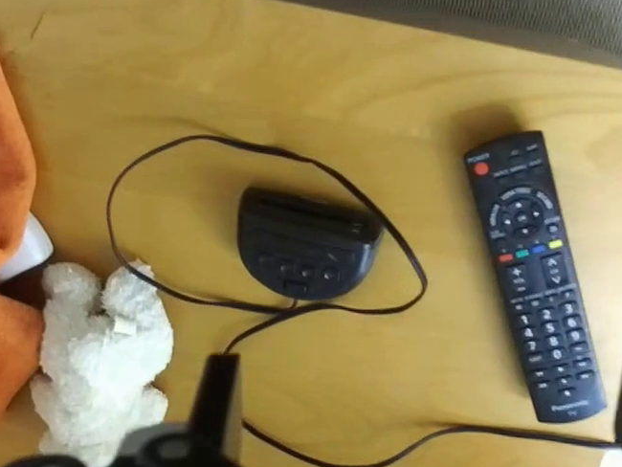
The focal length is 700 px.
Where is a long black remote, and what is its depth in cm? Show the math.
Position in the image: (535, 277)
Edges: (499, 289), (574, 270)
Apparent size = √((574 - 499)² + (289 - 270)²) = 77 px
Physical size ≈ 4.8 cm
Distance from the camera = focal length · physical size / apparent size = 700 · 4.8 / 77 = 43.6 cm
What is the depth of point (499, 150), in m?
0.435
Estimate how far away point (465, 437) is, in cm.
55.0
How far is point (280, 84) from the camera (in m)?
0.460
